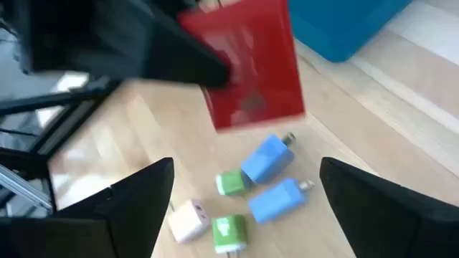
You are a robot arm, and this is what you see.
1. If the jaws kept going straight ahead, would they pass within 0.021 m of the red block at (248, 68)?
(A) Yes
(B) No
(B)
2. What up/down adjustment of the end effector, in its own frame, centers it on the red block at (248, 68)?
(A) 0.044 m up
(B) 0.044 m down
(A)
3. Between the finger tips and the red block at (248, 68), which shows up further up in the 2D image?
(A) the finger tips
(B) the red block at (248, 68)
(B)
